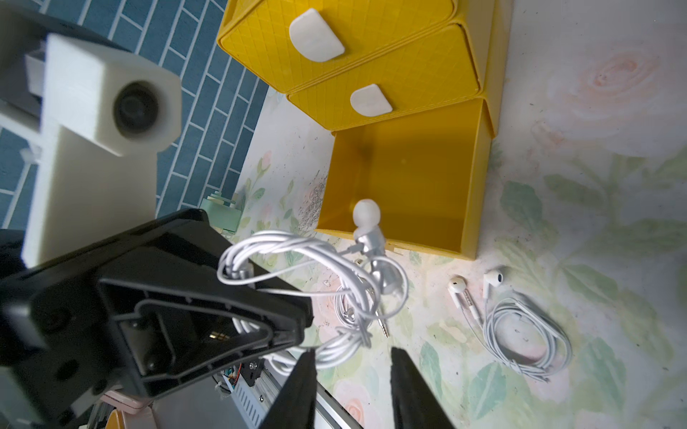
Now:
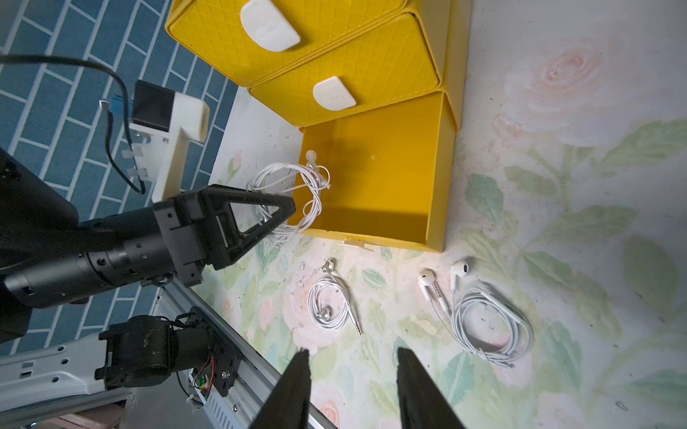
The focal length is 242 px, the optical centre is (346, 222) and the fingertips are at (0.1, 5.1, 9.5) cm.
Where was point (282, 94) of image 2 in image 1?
[318, 100]
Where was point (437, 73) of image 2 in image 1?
[478, 80]
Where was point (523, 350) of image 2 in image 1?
[559, 365]
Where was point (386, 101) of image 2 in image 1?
[423, 107]
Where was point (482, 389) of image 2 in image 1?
[514, 401]
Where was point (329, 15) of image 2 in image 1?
[374, 27]
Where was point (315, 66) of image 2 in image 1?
[355, 74]
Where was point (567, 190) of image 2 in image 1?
[615, 201]
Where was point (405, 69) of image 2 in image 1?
[446, 77]
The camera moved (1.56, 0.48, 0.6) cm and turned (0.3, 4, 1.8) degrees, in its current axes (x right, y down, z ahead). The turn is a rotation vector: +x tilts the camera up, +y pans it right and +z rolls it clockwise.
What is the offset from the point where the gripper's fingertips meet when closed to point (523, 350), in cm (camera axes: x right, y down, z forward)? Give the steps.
Match in image 1: (559, 365)
Lens distortion: small, but non-square pixels can throw off triangulation
Estimated depth ≈ 20.1 cm
Right of the camera ≈ 14.7 cm
Down from the camera ≈ 10.0 cm
Offset = (right, down, depth) - fingertips = (14.7, 10.0, 20.1) - (0.1, 5.1, 9.5) = (14.6, 4.9, 10.6) cm
Would closing now pinch that exact spot? no
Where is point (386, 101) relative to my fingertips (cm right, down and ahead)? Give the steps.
Match in image 1: (423, 107)
Lens distortion: small
Without the rotation = (423, 107) rotated by (-0.3, -4, -1.8) degrees = (401, 109)
Parallax in x = 401 - 386 = 15 px
Pixels from centre = 401 - 346 = 55 px
Depth = (focal length · move right - pixels from centre · move ahead) / parallax = (242 · 1.56 - 55 · 0.6) / 15 = (377.52 - 33) / 15 = 344.52 / 15 = 23.0 cm
Right of the camera ≈ 3.9 cm
Down from the camera ≈ -10.7 cm
Offset = (right, down, depth) - fingertips = (3.9, -10.7, 23.0) - (0.1, 5.1, 9.5) = (3.8, -15.8, 13.5) cm
Would closing now pinch that exact spot? no
